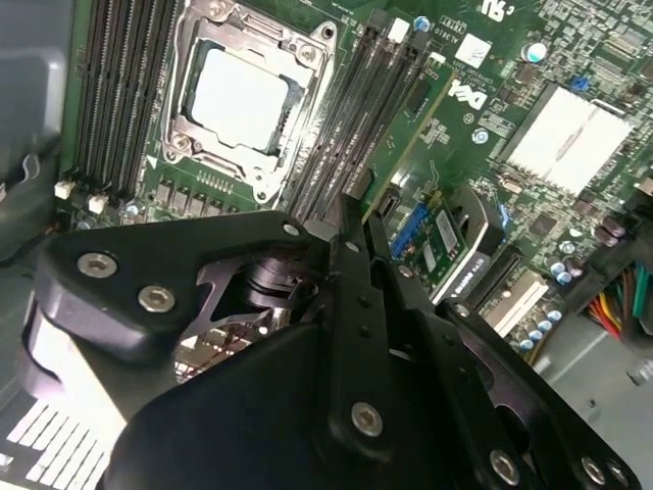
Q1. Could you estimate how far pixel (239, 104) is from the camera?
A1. 20.6cm

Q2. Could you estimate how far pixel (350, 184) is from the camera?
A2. 22.8cm

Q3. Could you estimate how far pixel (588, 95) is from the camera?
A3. 19.5cm

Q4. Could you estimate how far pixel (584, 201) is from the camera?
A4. 22.1cm

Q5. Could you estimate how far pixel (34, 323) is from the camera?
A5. 7.3cm

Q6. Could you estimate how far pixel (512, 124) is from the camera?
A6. 20.6cm

